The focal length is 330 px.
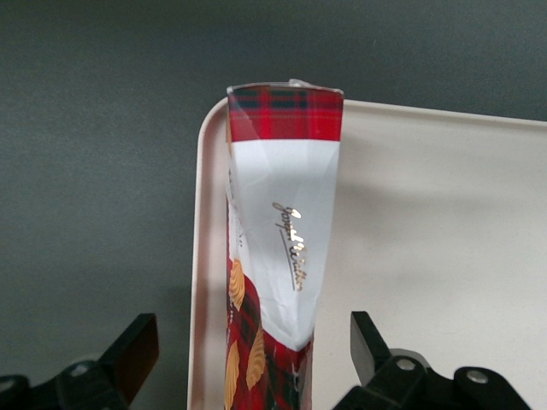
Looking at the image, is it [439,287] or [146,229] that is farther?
[439,287]

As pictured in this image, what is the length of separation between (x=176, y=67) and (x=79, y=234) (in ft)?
0.42

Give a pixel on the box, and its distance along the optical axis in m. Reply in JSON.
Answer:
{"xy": [279, 255], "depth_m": 0.113}

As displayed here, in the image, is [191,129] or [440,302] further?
[440,302]

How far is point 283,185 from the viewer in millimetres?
112

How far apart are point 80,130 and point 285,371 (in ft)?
0.63

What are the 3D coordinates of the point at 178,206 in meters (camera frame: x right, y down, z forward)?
(-0.066, -0.002, 0.225)

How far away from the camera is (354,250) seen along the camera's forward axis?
241 millimetres

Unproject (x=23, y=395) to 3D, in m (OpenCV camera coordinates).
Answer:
(-0.073, 0.054, 0.096)

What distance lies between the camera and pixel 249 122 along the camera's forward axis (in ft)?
0.37

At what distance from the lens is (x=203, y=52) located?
21.1 cm

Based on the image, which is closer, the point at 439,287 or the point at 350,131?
the point at 350,131

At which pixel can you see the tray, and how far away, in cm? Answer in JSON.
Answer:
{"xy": [444, 255], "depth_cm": 24.9}

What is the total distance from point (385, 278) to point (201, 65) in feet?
0.65

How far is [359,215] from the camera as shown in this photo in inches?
9.34

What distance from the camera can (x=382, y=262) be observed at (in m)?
0.24

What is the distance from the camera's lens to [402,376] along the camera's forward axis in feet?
0.32

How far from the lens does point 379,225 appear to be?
0.24 m

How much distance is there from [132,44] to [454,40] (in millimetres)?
213
